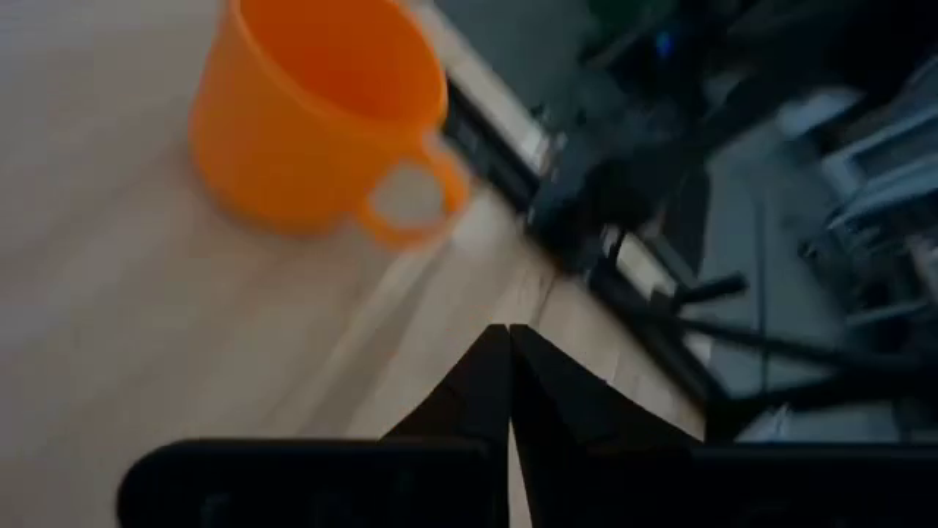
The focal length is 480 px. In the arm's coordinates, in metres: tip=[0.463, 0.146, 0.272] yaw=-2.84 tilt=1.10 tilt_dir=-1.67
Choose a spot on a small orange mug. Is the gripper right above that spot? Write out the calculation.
Small orange mug: at (301, 49)
Going straight down, the gripper lands at: (307, 459)
Gap right in the image ~ -0.060 m
Gap up in the image ~ 0.153 m
Image right, in the arm's axes = (cos(yaw), sin(yaw)) = (cos(-2.84), sin(-2.84)) = (-0.955, -0.297)
Image up, in the arm's axes = (-sin(yaw), cos(yaw)) = (0.297, -0.955)
Move = gap right * image right + gap up * image up = -0.060 * (-0.955, -0.297) + 0.153 * (0.297, -0.955) = (0.103, -0.128) m
Target = tip + move = (0.463, 0.146) + (0.103, -0.128) = (0.566, 0.018) m
Distance to move = sqrt(0.103**2 + (-0.128)**2) = 0.164 m
Lined up (within 0.02 m)? 0.164 >= 0.02, so no
